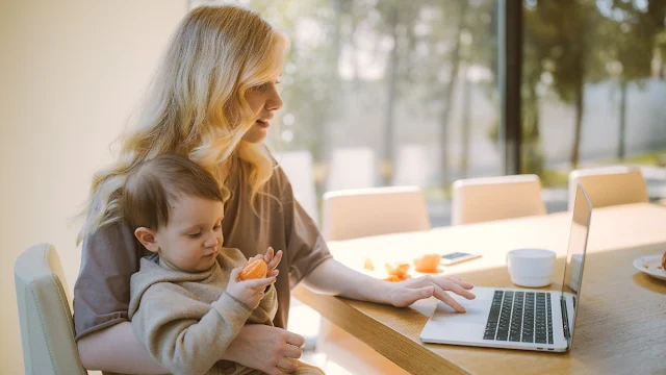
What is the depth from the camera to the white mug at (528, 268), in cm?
158.6
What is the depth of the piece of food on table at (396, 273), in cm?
170.3
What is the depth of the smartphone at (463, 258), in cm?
193.9
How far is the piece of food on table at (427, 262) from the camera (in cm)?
178.6
